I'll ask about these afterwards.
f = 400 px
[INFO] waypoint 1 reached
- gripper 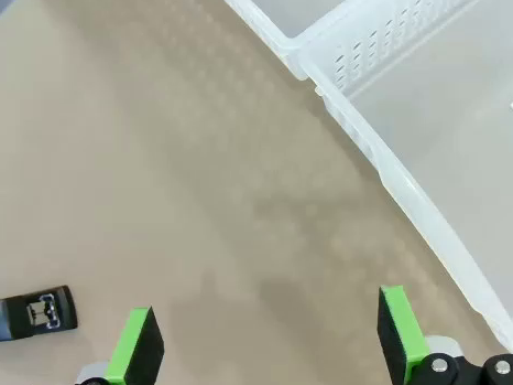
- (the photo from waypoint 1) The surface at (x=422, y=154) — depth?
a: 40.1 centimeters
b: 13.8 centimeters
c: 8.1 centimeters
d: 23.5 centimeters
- d
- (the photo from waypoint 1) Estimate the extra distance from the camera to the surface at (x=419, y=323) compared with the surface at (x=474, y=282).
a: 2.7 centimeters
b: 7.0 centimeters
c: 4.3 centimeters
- b
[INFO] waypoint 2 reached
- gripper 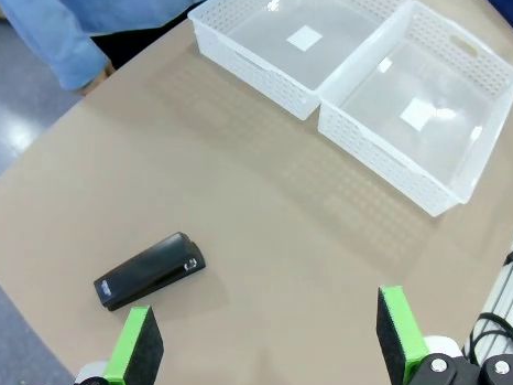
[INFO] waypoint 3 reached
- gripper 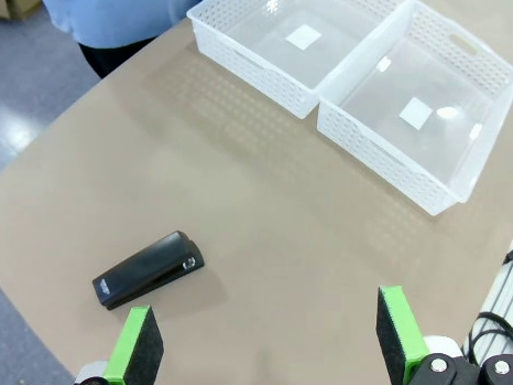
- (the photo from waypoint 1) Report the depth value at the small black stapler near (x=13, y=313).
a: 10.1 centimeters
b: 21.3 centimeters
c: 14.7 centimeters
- b
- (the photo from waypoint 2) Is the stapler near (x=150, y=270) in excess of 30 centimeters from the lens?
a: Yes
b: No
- a
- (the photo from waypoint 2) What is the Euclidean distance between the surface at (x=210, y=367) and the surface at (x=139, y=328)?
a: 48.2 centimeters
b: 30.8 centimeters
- b
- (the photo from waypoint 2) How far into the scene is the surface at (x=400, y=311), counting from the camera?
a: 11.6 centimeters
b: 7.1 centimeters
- a
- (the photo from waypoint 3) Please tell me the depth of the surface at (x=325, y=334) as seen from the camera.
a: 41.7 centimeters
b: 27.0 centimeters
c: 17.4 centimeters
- a
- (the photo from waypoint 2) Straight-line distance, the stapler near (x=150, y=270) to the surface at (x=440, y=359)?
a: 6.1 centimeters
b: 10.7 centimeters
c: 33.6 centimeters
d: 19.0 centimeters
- c
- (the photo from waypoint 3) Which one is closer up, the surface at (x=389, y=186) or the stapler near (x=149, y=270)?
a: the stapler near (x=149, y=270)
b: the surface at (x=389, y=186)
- a
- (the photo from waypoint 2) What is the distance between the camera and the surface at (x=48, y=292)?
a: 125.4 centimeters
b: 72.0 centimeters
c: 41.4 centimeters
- c
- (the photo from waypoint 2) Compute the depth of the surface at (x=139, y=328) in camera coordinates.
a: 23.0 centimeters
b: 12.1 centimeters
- b
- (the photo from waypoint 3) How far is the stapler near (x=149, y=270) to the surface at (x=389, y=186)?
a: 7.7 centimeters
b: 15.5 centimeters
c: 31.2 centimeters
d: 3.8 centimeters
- c
